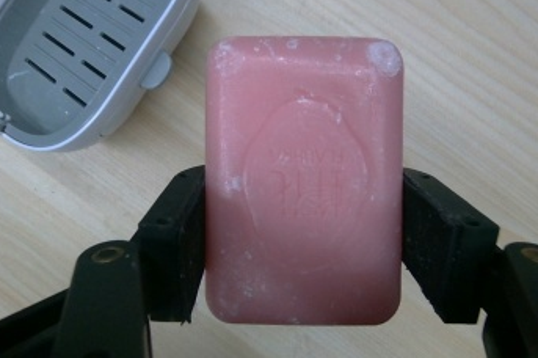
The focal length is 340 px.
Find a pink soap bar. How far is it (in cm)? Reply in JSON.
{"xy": [305, 93], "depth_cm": 8.5}
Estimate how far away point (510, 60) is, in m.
0.203
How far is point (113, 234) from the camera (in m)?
0.204
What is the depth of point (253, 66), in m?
0.085
